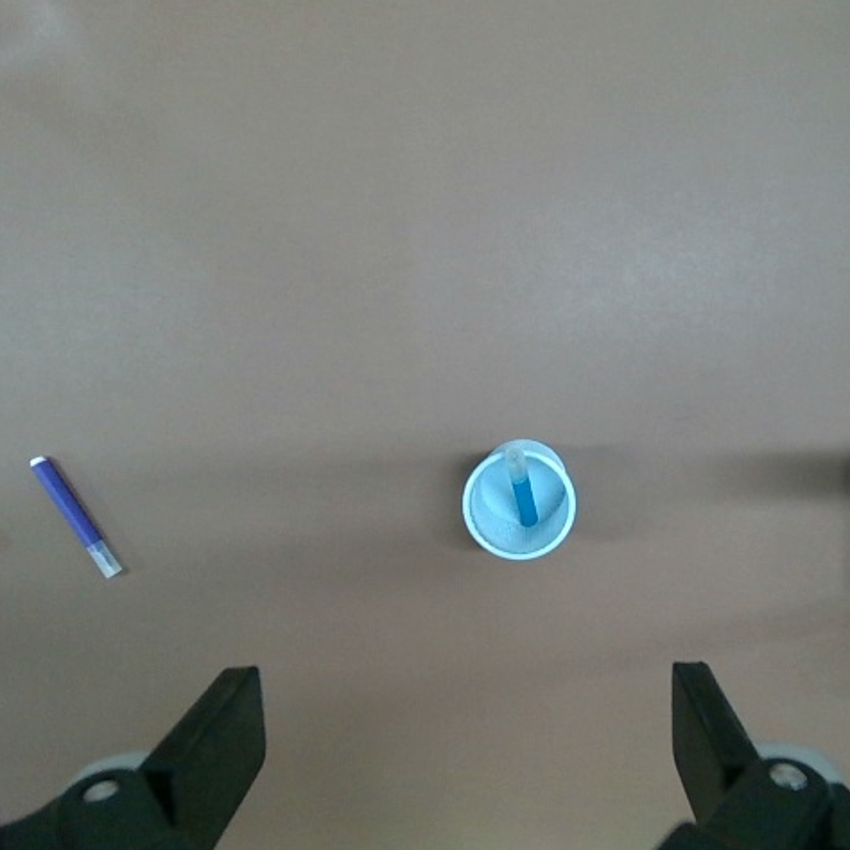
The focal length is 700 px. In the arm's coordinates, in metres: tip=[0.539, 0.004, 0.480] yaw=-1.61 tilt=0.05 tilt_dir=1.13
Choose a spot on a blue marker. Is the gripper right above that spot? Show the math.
Blue marker: pixel (515, 459)
Spot straight below the gripper: (519, 449)
Gap right in the picture ≈ -0.003 m
Gap up in the picture ≈ -0.008 m
Picture right, in the arm's axes = (cos(yaw), sin(yaw)) = (cos(-1.61), sin(-1.61)) = (-0.039, -0.999)
Picture up, in the arm's axes = (-sin(yaw), cos(yaw)) = (0.999, -0.039)
Move = gap right · picture right + gap up · picture up = -0.003 · (-0.039, -0.999) + (-0.008) · (0.999, -0.039) = (-0.008, 0.003) m
New position = tip + move = (0.539, 0.004) + (-0.008, 0.003) = (0.531, 0.007) m
Distance to move = √((-0.008)² + 0.003²) = 0.009 m
Lined up (within 0.02 m)? 0.009 < 0.02, so yes
